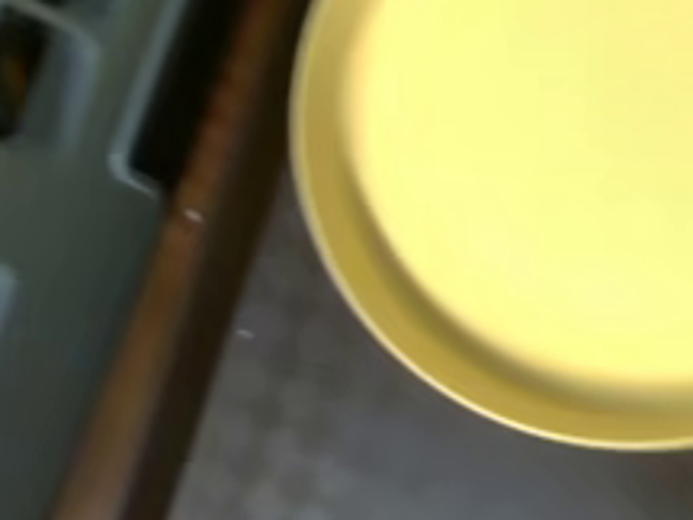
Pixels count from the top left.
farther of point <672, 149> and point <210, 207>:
point <210, 207>
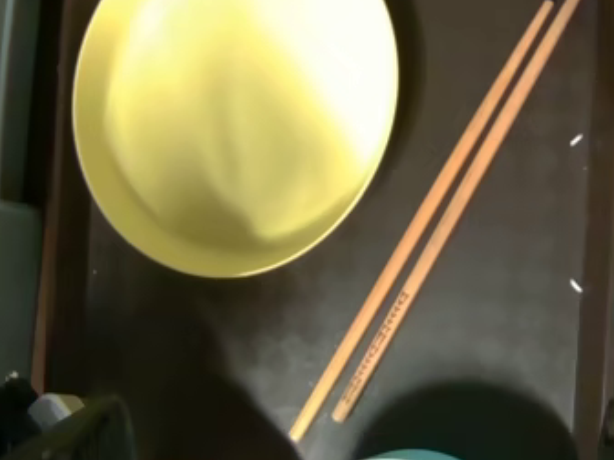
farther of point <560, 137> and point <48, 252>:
point <48, 252>
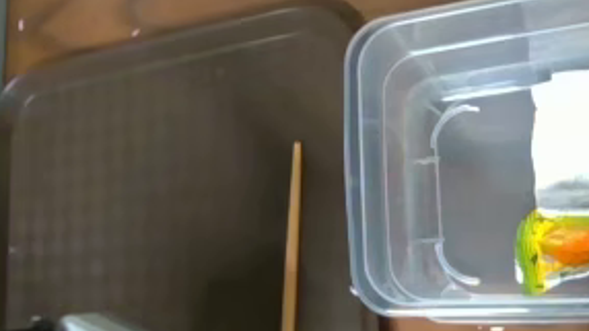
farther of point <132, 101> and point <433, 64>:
point <132, 101>
